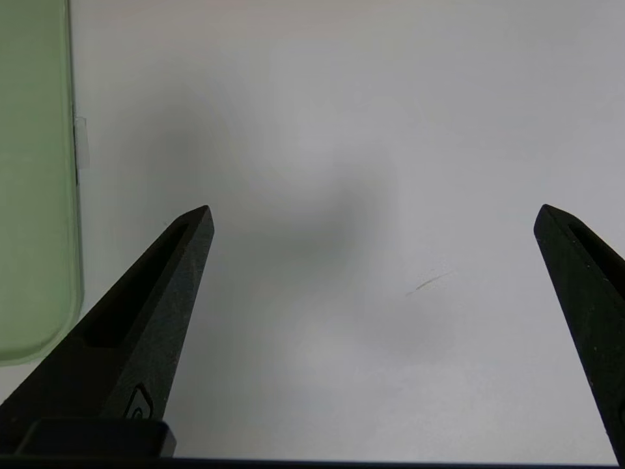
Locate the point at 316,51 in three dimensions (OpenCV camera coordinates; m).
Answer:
(0.003, -0.117, 0.269)

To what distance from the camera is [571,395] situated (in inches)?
9.62

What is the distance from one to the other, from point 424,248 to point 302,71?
0.14 metres

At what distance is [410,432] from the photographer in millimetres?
244

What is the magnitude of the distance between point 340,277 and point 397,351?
0.183ft

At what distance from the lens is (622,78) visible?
267 mm

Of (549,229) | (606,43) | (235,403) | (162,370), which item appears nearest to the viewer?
(162,370)

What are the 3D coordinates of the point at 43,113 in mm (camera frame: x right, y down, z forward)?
(-161, -73, 262)

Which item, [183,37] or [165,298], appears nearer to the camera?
[165,298]

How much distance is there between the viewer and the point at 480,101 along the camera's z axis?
265 millimetres

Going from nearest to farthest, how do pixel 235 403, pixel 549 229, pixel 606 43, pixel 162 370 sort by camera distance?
pixel 162 370, pixel 549 229, pixel 235 403, pixel 606 43

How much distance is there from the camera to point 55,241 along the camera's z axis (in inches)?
10.02

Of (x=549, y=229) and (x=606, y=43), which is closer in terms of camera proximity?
(x=549, y=229)

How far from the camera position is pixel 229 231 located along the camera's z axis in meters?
0.26

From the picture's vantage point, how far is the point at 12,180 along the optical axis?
0.26m

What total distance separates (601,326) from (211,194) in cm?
21.8

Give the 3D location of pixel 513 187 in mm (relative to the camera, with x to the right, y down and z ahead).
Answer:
(127, -30, 259)

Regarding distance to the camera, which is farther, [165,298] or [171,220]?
[171,220]

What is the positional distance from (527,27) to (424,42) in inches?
2.78

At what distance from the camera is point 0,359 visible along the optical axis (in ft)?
0.81

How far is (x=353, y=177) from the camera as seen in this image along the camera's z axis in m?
0.26

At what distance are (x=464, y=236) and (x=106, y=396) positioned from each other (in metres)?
0.23

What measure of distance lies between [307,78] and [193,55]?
0.07m
